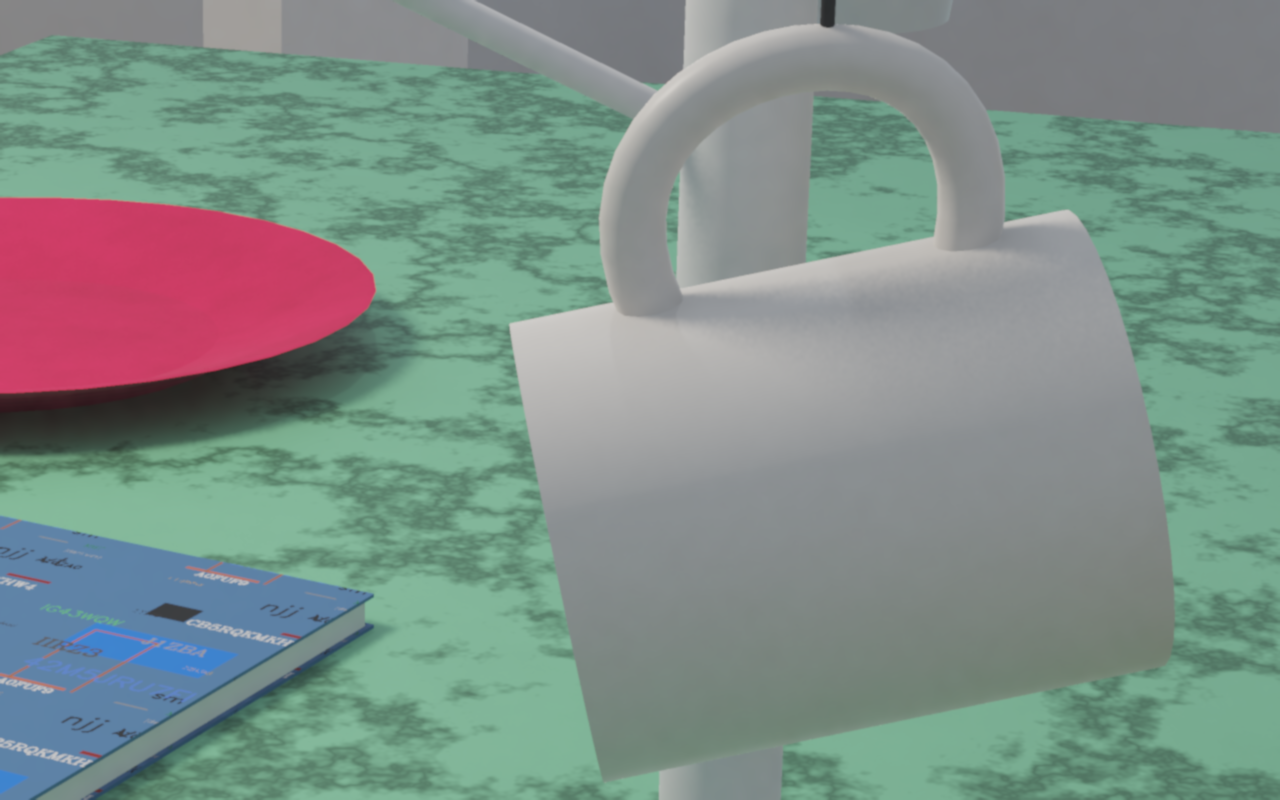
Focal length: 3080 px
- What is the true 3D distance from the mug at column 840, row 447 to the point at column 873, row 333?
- 0.019 m
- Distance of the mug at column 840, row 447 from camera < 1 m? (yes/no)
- Yes
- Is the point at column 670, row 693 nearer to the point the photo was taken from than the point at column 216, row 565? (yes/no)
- Yes
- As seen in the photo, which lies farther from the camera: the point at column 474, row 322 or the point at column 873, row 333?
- The point at column 474, row 322
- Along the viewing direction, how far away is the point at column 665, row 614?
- 0.433 m
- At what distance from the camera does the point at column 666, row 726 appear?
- 0.444 m
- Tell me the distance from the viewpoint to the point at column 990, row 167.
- 0.450 m
